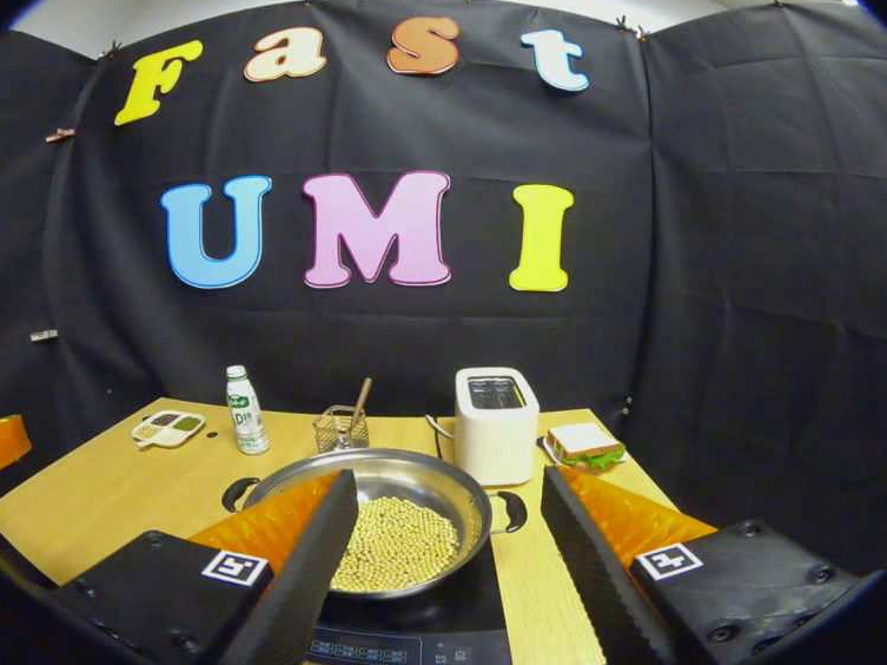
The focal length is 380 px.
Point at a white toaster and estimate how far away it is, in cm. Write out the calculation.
Pixel: (495, 423)
Endpoints: (455, 425), (538, 428)
Apparent span = √((538 - 455)² + (428 - 425)²) = 83 px
Real span ≈ 12.6 cm
Depth = focal length × real span / apparent span = 380 × 12.6 / 83 = 57.7 cm
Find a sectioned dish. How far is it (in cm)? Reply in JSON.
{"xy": [167, 427], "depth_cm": 66.0}
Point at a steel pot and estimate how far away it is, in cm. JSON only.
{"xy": [412, 488], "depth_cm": 46.8}
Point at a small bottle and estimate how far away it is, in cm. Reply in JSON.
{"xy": [244, 410], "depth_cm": 62.4}
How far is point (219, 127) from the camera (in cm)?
79.7
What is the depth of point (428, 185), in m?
0.912
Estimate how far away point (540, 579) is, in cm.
32.8
